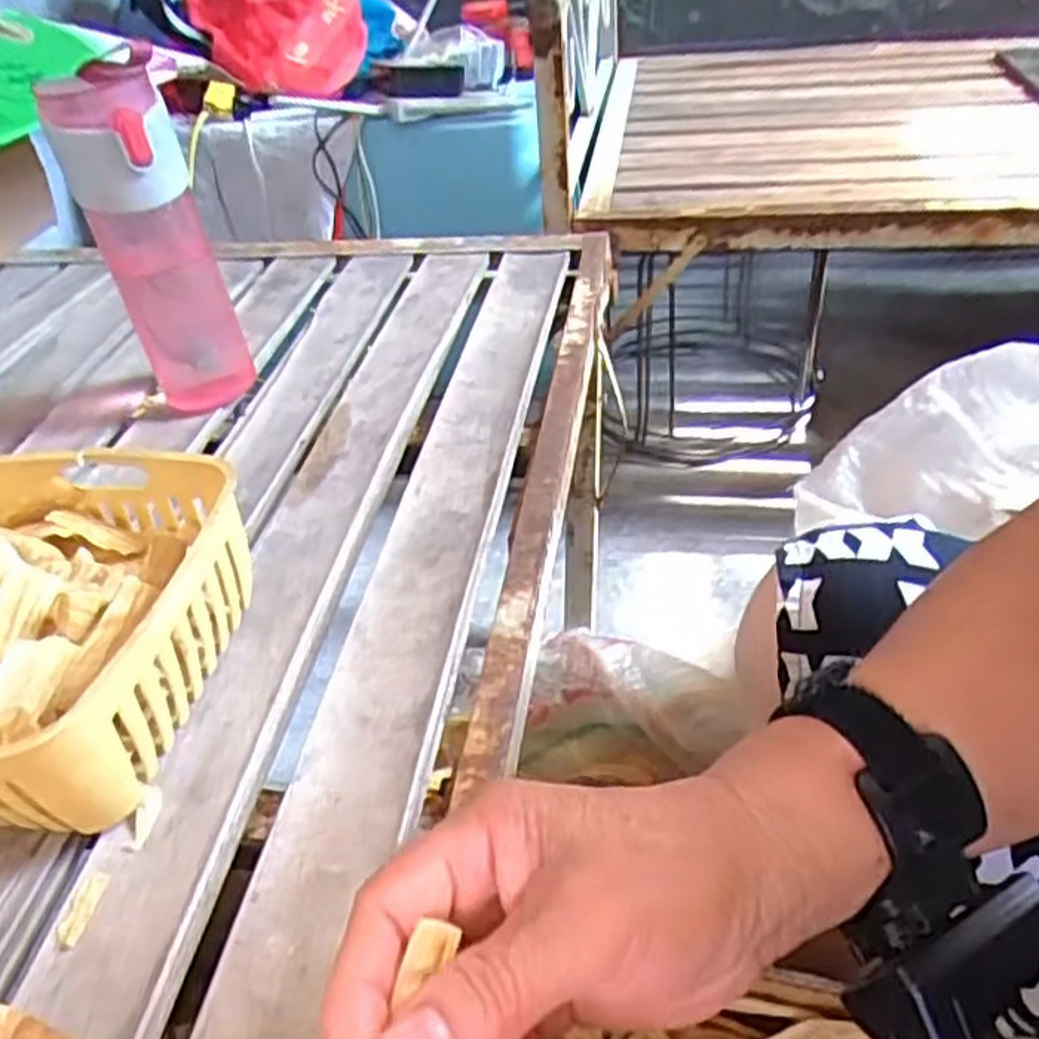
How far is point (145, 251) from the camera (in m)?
0.565
